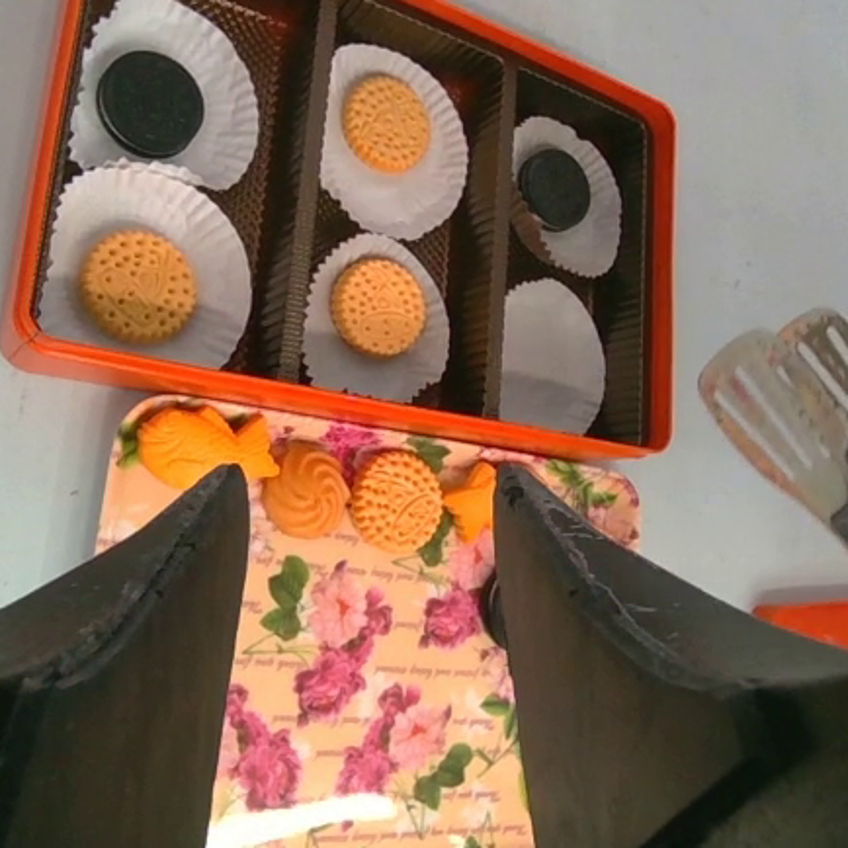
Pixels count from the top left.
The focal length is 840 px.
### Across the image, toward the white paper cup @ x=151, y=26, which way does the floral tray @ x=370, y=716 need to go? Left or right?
left

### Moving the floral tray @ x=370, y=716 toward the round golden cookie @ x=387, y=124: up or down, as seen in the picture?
up

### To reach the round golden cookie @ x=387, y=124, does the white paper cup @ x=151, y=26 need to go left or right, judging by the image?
right

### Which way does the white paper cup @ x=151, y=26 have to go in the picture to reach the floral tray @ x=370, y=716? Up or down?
down

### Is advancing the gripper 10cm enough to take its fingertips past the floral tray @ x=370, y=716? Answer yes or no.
yes

